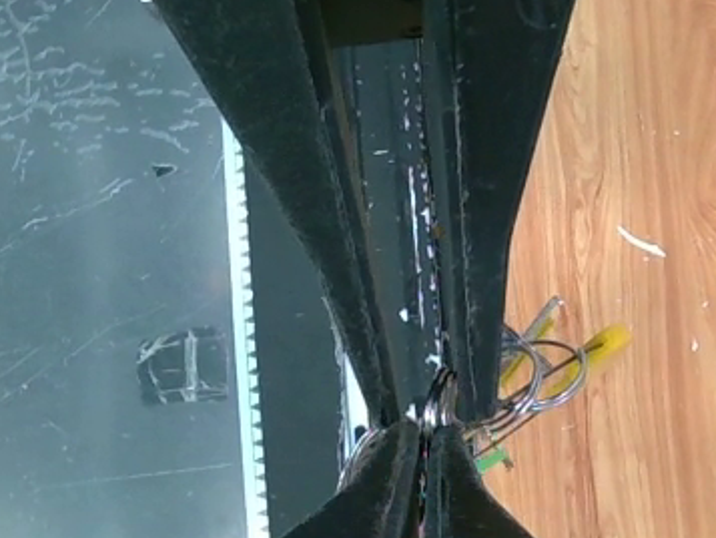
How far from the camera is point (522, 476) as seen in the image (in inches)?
18.13

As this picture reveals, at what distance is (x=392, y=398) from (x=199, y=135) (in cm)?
41.9

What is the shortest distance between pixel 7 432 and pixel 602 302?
388mm

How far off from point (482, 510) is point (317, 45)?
0.208 feet

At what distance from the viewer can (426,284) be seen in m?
0.491

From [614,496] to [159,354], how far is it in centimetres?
29.9

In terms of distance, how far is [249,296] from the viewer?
50.8 centimetres

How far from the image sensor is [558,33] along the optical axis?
4.11 inches

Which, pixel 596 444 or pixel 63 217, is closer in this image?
pixel 596 444

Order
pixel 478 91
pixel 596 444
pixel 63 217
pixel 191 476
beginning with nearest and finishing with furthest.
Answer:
pixel 478 91 < pixel 596 444 < pixel 191 476 < pixel 63 217

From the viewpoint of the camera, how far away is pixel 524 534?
0.286 ft

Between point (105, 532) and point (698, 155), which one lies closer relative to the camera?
point (698, 155)

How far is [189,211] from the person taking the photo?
0.523 metres

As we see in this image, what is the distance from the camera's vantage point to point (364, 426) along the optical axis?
484 millimetres

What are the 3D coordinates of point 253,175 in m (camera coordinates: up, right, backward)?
(0.059, -0.065, -0.519)

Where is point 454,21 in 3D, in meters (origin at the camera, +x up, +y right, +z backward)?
(0.031, 0.013, -0.102)

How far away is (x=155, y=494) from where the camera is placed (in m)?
0.500

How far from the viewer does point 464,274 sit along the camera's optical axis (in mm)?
125

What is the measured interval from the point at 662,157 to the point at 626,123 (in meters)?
0.031

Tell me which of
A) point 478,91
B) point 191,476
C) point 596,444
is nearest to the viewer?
point 478,91

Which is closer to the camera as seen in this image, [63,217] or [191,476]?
[191,476]

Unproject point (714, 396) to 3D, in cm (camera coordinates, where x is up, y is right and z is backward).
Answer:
(-7.7, 21.7, -44.7)

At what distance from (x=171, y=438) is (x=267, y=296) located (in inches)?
4.27
